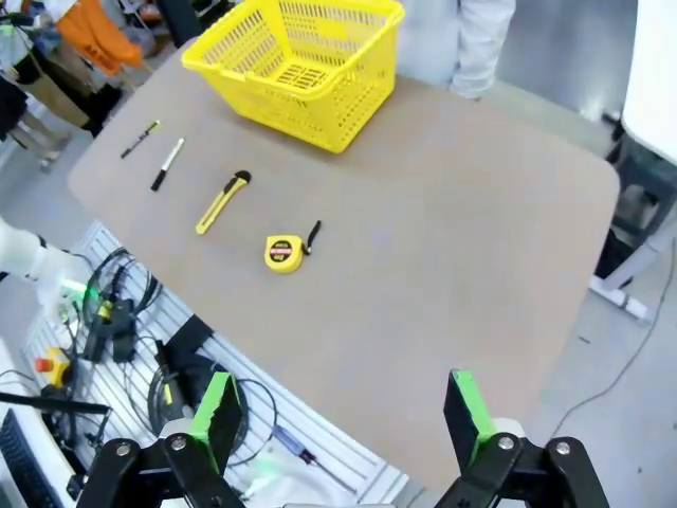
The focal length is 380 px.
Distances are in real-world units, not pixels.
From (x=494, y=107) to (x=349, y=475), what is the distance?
181.0cm

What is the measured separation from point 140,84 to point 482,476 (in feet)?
10.868

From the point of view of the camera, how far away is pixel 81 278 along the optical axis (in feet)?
2.812

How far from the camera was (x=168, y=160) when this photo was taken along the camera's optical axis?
0.762 meters

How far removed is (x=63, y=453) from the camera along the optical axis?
691 mm

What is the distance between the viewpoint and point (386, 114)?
67.9cm

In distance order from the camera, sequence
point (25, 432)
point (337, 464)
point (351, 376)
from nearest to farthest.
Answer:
point (351, 376)
point (337, 464)
point (25, 432)

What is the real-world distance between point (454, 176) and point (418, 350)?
0.945ft

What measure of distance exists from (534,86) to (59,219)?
3151 millimetres

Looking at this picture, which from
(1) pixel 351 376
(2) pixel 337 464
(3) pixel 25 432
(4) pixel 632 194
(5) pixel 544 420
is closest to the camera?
(1) pixel 351 376

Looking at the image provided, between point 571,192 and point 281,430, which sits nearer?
point 571,192

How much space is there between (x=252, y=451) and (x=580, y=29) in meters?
2.362

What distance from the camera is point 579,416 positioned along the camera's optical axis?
1.168 metres

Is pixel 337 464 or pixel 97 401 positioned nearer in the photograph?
pixel 337 464

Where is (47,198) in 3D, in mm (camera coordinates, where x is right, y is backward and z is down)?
(-2286, -2367, -509)

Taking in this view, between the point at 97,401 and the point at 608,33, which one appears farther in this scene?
the point at 608,33

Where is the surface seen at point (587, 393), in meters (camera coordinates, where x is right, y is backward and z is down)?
(0.947, -1.189, 0.494)

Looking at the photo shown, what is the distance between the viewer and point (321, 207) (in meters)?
0.633

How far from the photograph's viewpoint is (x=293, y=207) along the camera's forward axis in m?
0.646

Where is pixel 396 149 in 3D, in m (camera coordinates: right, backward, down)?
(0.100, -0.644, -0.197)

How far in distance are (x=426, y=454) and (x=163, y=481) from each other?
44.2cm

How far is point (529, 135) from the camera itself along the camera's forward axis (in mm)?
596

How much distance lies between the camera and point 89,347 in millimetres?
776
